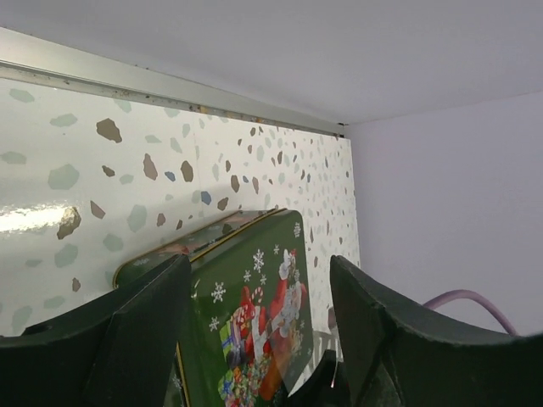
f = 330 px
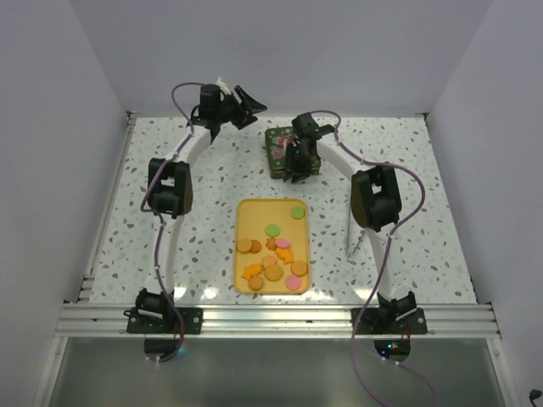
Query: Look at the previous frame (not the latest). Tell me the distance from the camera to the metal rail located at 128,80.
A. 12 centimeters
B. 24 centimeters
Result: B
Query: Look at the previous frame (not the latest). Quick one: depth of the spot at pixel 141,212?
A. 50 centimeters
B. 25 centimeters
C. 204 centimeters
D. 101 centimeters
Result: B
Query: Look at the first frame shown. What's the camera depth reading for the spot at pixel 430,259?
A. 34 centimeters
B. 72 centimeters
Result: B
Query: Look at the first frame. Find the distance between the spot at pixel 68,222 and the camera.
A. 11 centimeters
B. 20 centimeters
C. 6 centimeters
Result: B
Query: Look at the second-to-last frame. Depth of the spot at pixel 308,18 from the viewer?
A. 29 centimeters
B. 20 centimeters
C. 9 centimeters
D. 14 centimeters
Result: B
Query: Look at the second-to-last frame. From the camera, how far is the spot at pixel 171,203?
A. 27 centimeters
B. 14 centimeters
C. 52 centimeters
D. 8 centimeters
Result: A
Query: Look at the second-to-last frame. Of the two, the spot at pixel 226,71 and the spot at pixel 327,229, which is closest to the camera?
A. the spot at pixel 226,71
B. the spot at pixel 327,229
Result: A
